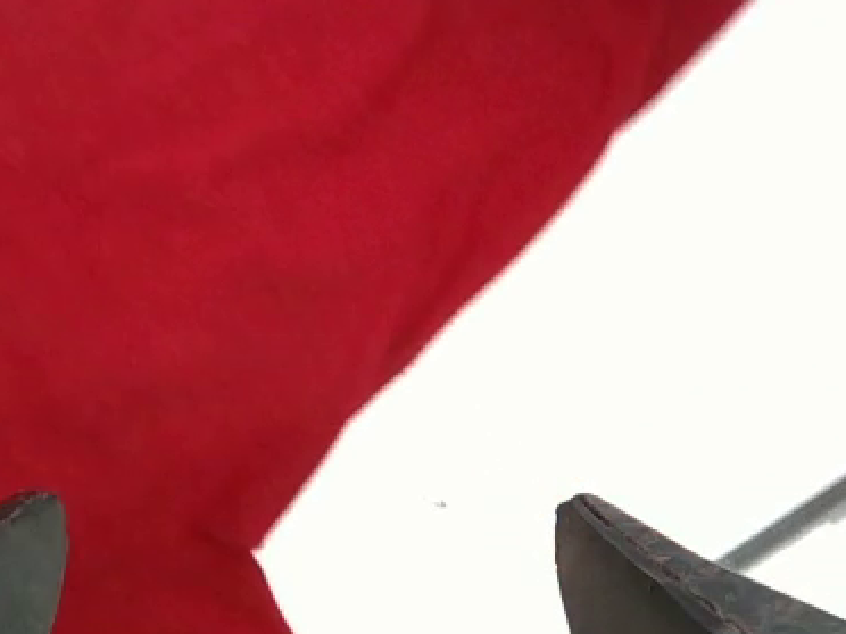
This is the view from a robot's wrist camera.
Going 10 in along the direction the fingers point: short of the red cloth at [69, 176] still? No.
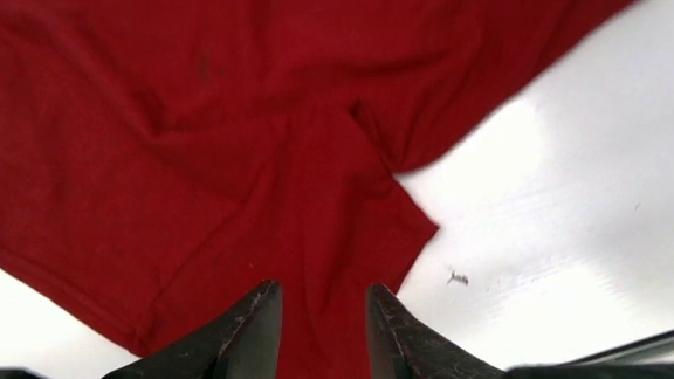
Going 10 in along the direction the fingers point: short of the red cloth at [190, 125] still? No.
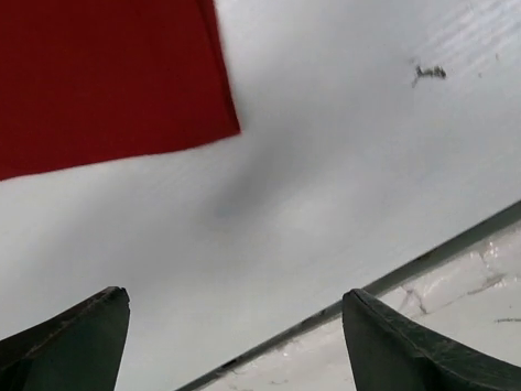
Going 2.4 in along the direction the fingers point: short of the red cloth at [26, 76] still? Yes.
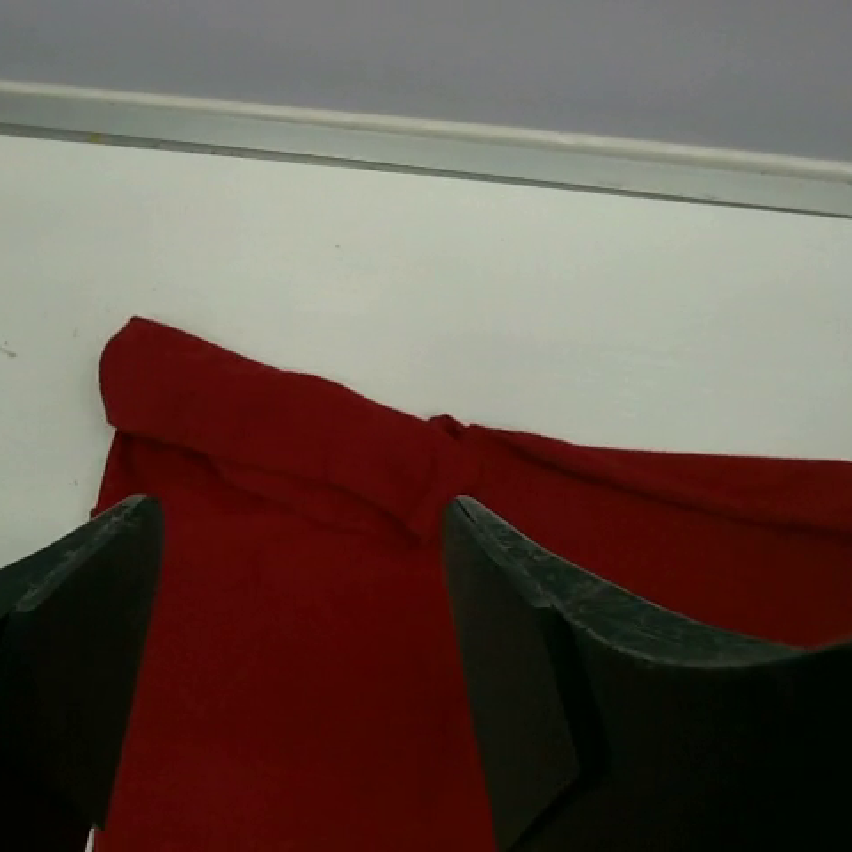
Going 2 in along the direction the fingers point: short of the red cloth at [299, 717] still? No.
